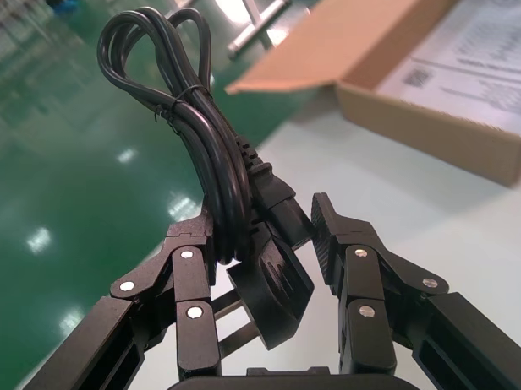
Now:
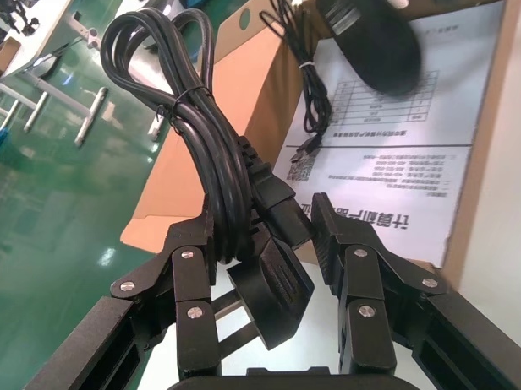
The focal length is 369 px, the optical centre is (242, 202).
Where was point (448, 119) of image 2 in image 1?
out of view
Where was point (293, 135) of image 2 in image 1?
[420, 53]
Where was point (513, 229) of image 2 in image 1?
out of view
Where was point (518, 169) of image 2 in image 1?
out of view
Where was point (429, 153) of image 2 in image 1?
out of view
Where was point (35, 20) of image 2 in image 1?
out of view
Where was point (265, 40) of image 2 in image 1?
out of view
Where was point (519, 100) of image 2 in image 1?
out of view
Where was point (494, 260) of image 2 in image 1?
out of view
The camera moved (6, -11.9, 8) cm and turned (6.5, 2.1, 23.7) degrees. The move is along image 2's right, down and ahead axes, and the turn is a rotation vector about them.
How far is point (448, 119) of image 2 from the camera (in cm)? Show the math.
In image 1: out of view, so can't triangulate
Depth by eye ~ 26.1 cm
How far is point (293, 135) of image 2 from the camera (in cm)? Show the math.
In image 1: (420, 53)
Lens distortion: small
Corrected for the turn = (420, 53) rotated by (-6.5, -2.1, -23.7) degrees = (334, 48)
Disparity in y = 48 - 135 = -87 px
Pixels from centre = 48 - 202 = -154 px
Depth = (focal length * move down - pixels from centre * move ahead) / disparity = (369 * (-11.9) - (-154) * 8) / (-87) = (-4391.1 - (-1232)) / (-87) = -3159.1 / (-87) = 36.3 cm
